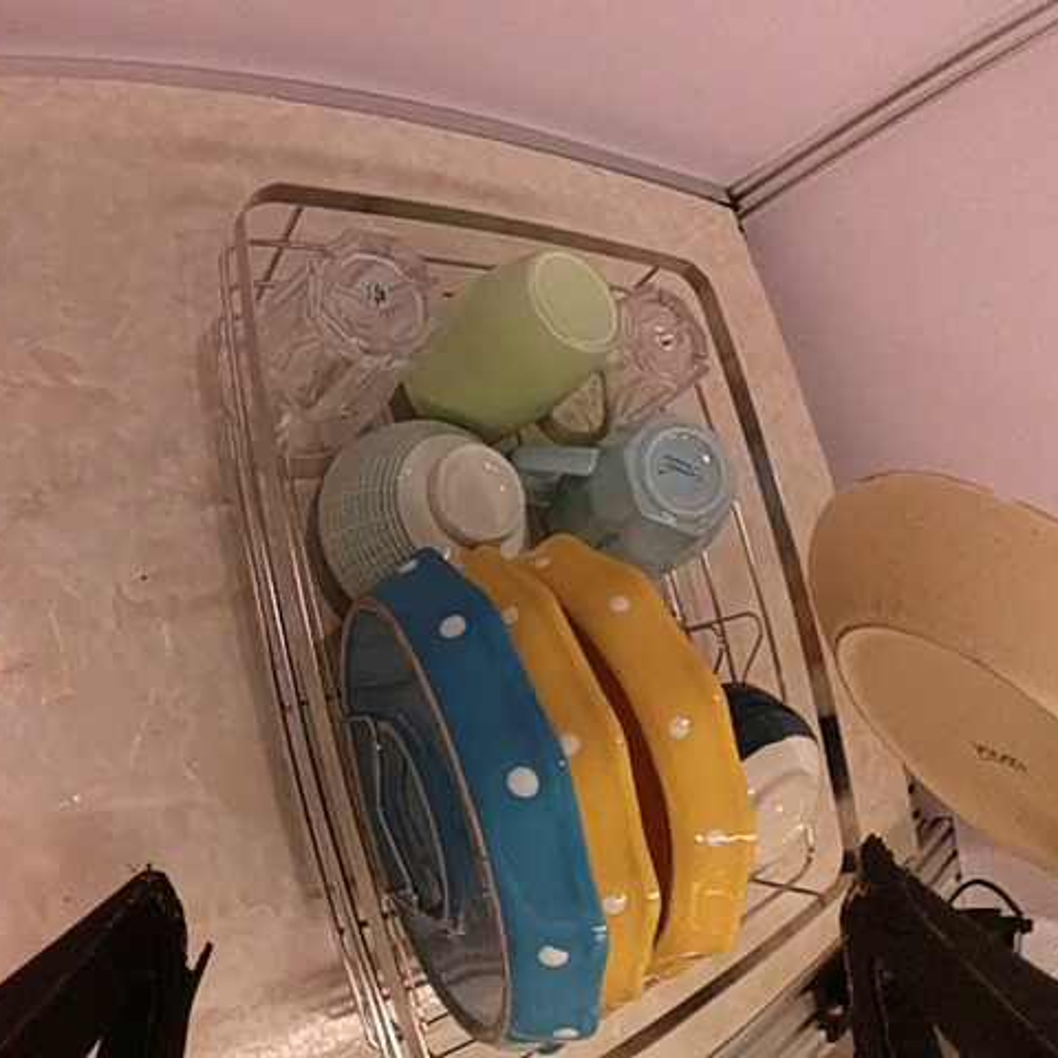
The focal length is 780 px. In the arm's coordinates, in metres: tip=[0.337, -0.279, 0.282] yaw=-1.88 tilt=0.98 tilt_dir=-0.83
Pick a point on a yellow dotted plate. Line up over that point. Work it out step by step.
Yellow dotted plate: at (660, 684)
Where the gripper would land: (144, 826)
Offset right in the picture ≈ 0.122 m
Offset up in the picture ≈ 0.052 m
Picture right, in the arm's axes = (cos(yaw), sin(yaw)) = (cos(-1.88), sin(-1.88)) = (-0.304, -0.953)
Picture up, in the arm's axes = (-sin(yaw), cos(yaw)) = (0.953, -0.304)
Move = offset right * picture right + offset up * picture up = 0.122 * (-0.304, -0.953) + 0.052 * (0.953, -0.304) = (0.012, -0.132) m
Target = tip + move = (0.337, -0.279) + (0.012, -0.132) = (0.349, -0.411) m
Length of the move = sqrt(0.012^2 + (-0.132)^2) = 0.133 m
Lined up to begin with (within 0.02 m)? 0.133 >= 0.02, so no
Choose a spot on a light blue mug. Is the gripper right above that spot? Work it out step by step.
Light blue mug: at (644, 497)
Where the gripper would land: (144, 826)
Offset right in the picture ≈ 0.187 m
Offset up in the picture ≈ 0.151 m
Picture right, in the arm's axes = (cos(yaw), sin(yaw)) = (cos(-1.88), sin(-1.88)) = (-0.304, -0.953)
Picture up, in the arm's axes = (-sin(yaw), cos(yaw)) = (0.953, -0.304)
Move = offset right * picture right + offset up * picture up = 0.187 * (-0.304, -0.953) + 0.151 * (0.953, -0.304) = (0.087, -0.224) m
Target = tip + move = (0.337, -0.279) + (0.087, -0.224) = (0.424, -0.503) m
Length of the move = sqrt(0.087^2 + (-0.224)^2) = 0.240 m
Lined up (within 0.02 m)? 0.240 >= 0.02, so no
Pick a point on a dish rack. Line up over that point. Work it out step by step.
Dish rack: at (287, 221)
Where the gripper would land: (144, 826)
Offset right in the picture ≈ 0.008 m
Offset up in the picture ≈ 0.244 m
Picture right, in the arm's axes = (cos(yaw), sin(yaw)) = (cos(-1.88), sin(-1.88)) = (-0.304, -0.953)
Picture up, in the arm's axes = (-sin(yaw), cos(yaw)) = (0.953, -0.304)
Move = offset right * picture right + offset up * picture up = 0.008 * (-0.304, -0.953) + 0.244 * (0.953, -0.304) = (0.230, -0.082) m
Target = tip + move = (0.337, -0.279) + (0.230, -0.082) = (0.567, -0.361) m
Length of the move = sqrt(0.230^2 + (-0.082)^2) = 0.244 m
Lined up to begin with (within 0.02 m)? 0.244 >= 0.02, so no
